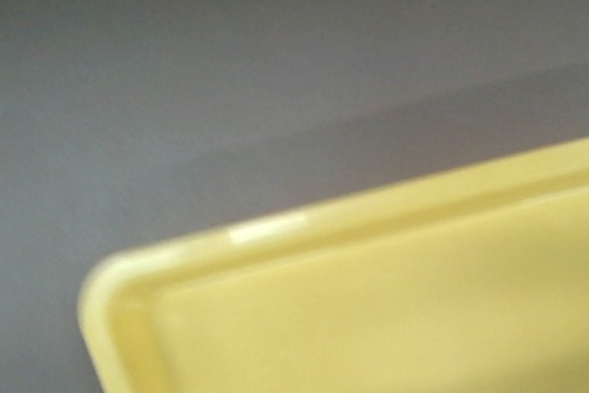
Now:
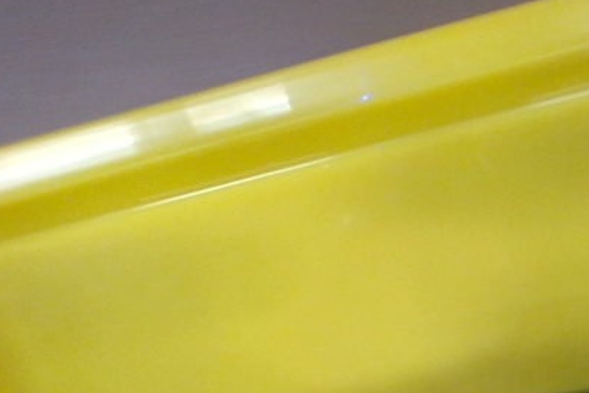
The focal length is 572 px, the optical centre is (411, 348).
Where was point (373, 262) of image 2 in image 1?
[400, 301]
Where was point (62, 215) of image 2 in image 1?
[220, 269]
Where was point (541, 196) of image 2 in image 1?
[499, 263]
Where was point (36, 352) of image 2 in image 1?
[188, 353]
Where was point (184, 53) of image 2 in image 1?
[299, 182]
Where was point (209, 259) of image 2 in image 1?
[302, 297]
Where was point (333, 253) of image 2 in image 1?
[376, 295]
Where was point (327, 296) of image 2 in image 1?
[371, 321]
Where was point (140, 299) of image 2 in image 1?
[257, 320]
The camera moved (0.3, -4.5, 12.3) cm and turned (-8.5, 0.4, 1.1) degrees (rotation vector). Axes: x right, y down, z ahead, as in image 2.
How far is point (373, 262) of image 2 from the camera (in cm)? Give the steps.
In image 1: (400, 301)
Lens distortion: small
Without the rotation = (400, 301) rotated by (8.5, -0.4, -1.1) degrees = (394, 214)
Shift in y = 214 - 262 = -48 px
Pixels from centre = 214 - 348 = -134 px
Depth = (focal length * move down - pixels from centre * move ahead) / shift = (572 * (-4.5) - (-134) * 12.3) / (-48) = (-2574 - (-1648.2)) / (-48) = -925.8 / (-48) = 19.3 cm
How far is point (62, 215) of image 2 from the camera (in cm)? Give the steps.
In image 1: (220, 269)
Lens distortion: small
Without the rotation = (220, 269) rotated by (8.5, -0.4, -1.1) degrees = (207, 184)
Shift in x = 207 - 62 = 145 px
Pixels from centre = 207 - 411 = -204 px
Depth = (focal length * move right - pixels from centre * move ahead) / shift = (572 * 0.3 - (-204) * 12.3) / 145 = (171.6 - (-2509.2)) / 145 = 2680.8 / 145 = 18.5 cm
